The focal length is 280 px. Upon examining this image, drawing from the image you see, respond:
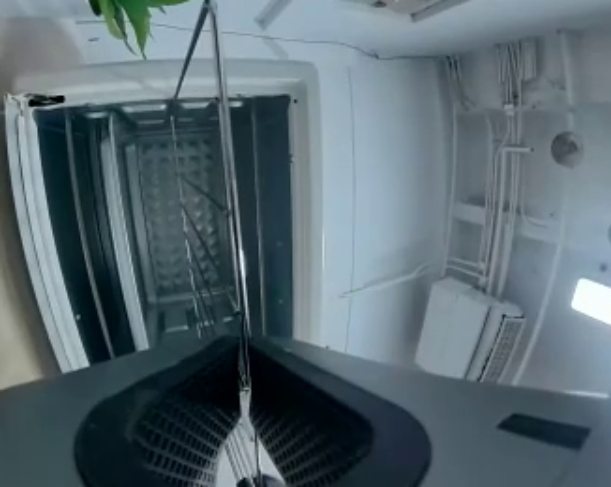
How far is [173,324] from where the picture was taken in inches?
16.97

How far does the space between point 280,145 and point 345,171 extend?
1.75 meters

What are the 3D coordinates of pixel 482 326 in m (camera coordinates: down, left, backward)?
(0.661, -1.353, -2.083)

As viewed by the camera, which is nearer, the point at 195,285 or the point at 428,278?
the point at 195,285

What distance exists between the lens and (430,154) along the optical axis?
7.355 ft

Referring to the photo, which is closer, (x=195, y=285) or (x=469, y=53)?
(x=195, y=285)

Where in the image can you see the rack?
(229,177)

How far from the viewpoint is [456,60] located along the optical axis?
1.93 metres

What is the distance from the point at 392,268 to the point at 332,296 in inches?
23.02

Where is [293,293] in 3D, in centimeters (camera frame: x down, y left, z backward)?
(5.1, 1.2, -29.4)

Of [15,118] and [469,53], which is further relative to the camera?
[469,53]

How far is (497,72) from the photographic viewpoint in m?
1.71

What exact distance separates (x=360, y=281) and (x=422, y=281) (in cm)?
72.4

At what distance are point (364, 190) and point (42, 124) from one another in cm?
202.2

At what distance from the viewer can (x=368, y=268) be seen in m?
2.28

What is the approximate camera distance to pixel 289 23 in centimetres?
124.1

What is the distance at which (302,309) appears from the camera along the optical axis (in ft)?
0.99

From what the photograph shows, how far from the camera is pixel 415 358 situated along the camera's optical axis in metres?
2.96
